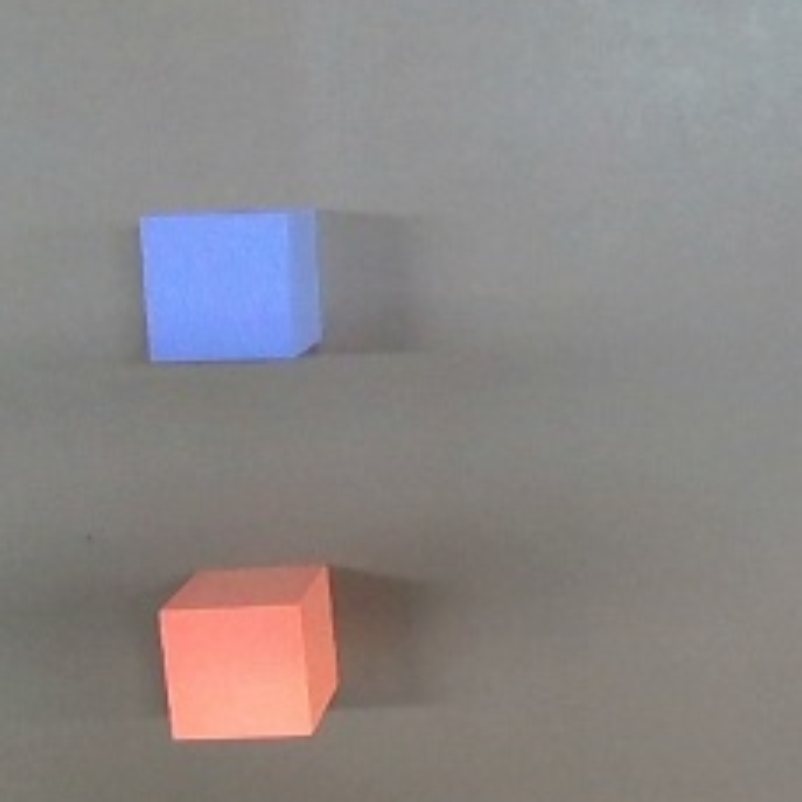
- The spot occupied by the blue block located at (232, 292) is where the orange block located at (250, 653) needs to end up; what move in the camera's left/right, up/down and forward/back directions gets it there?
- left by 0.0 cm, up by 15.3 cm and back by 2.8 cm
- Can you confirm whether the orange block located at (250, 653) is narrower than 10 cm? Yes or no?
- yes
- With fingers that open to 10 cm, is the blue block located at (232, 292) narrow enough for the gripper to close around it? Yes or no?
- yes
